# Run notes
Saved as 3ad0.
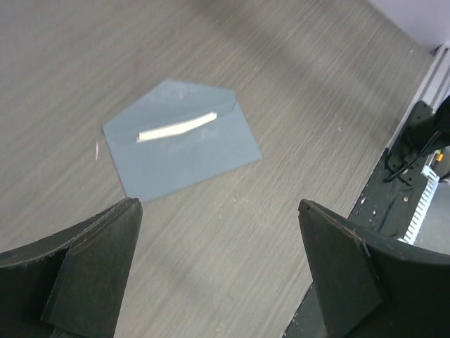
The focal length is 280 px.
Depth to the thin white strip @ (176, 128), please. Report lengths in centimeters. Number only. 43.5
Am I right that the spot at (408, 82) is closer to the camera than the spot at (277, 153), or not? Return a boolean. False
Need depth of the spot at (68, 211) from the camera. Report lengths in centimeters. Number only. 36.4
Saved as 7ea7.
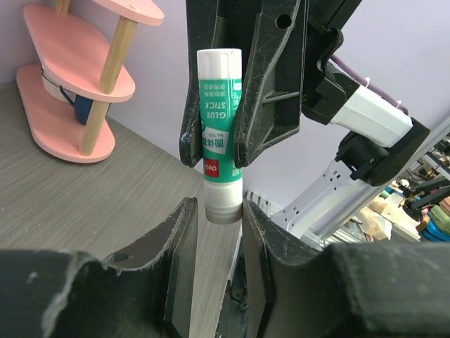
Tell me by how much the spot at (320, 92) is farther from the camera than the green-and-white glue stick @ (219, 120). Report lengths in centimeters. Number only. 14.8
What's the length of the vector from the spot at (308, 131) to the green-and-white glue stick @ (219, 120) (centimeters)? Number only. 71.3
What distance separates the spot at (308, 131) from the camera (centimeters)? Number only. 78.8
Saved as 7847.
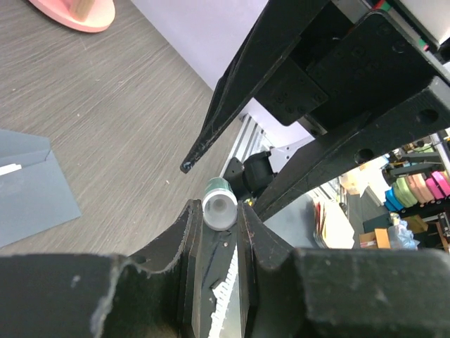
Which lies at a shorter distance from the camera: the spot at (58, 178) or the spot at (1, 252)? spot at (1, 252)
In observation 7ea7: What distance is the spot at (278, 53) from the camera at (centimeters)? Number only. 13.7
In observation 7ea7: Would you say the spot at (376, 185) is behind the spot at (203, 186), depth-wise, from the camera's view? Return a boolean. False
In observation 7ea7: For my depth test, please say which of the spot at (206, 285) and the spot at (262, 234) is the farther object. spot at (206, 285)
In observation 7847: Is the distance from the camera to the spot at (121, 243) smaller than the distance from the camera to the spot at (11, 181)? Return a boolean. False
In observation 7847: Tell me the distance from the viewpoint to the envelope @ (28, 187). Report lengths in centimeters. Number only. 36.8
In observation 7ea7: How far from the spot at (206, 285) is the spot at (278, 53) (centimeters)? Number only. 52.8
